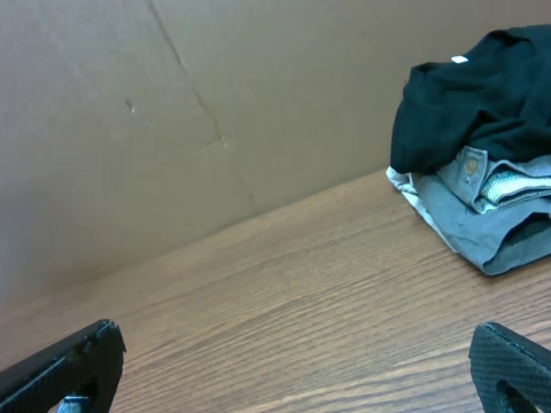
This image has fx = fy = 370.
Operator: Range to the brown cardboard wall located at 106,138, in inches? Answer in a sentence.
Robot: From the lens, the brown cardboard wall located at 106,138 is about 23.7 in away.
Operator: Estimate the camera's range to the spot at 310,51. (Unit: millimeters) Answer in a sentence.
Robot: Measured from the camera, the spot at 310,51 is 546 mm away.
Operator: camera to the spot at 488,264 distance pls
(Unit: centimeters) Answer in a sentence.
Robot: From where the picture was taken, the spot at 488,264 is about 31.1 cm away.
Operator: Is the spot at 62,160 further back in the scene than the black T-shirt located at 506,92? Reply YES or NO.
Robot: YES
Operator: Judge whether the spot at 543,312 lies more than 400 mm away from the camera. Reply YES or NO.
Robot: NO
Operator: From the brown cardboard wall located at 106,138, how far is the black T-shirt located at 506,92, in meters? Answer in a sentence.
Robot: The real-world distance between the brown cardboard wall located at 106,138 and the black T-shirt located at 506,92 is approximately 0.557 m.
